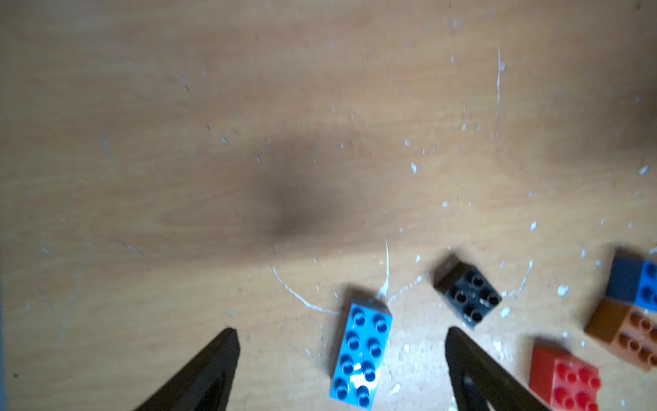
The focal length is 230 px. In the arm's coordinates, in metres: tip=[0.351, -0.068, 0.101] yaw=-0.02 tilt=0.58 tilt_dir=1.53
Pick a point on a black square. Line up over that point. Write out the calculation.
Black square: at (469, 296)
Going straight down, the gripper lands at: (335, 286)
Error right in the image ~ 0.099 m
Error up in the image ~ -0.003 m
Image right, in the arm's axes = (cos(yaw), sin(yaw)) = (cos(-0.02), sin(-0.02)) = (1.000, -0.020)
Image up, in the arm's axes = (-sin(yaw), cos(yaw)) = (0.020, 1.000)
Move = error right * image right + error up * image up = 0.099 * (1.000, -0.020) + (-0.003) * (0.020, 1.000) = (0.099, -0.005) m
New position = tip + move = (0.351, -0.068) + (0.099, -0.005) = (0.450, -0.073) m
Distance to move = sqrt(0.099**2 + (-0.005)**2) = 0.099 m
Lined up before moving (within 0.02 m)? 0.099 >= 0.02, so no
